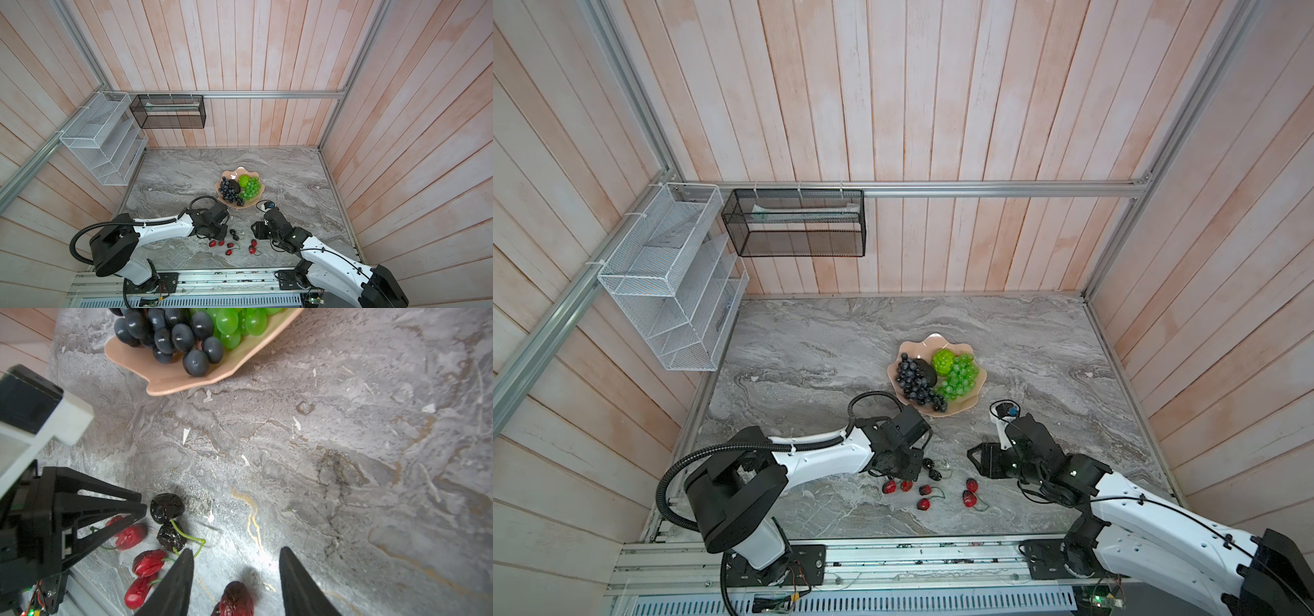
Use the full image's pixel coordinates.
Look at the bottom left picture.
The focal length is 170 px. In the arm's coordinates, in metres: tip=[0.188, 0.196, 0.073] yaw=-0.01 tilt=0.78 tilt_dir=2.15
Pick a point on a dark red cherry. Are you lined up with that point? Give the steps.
Dark red cherry: at (236, 599)
Where the gripper would land, going straight down: (267, 532)
Error right in the picture ≈ -0.018 m
Error up in the picture ≈ -0.042 m
Picture right, in the arm's axes = (cos(yaw), sin(yaw)) = (cos(-0.01), sin(-0.01)) = (1.000, -0.010)
Picture up, in the arm's axes = (-sin(yaw), cos(yaw)) = (0.010, 1.000)
Move = error right × picture right + error up × picture up = -0.018 × (1.000, -0.010) + (-0.042) × (0.010, 1.000) = (-0.018, -0.042) m
Goal = tip + move = (0.188, 0.196) + (-0.018, -0.042) = (0.170, 0.154) m
Length of the move = √((-0.018)² + (-0.042)²) = 0.046 m
Lined up (within 0.02 m)? 0.046 ≥ 0.02, so no
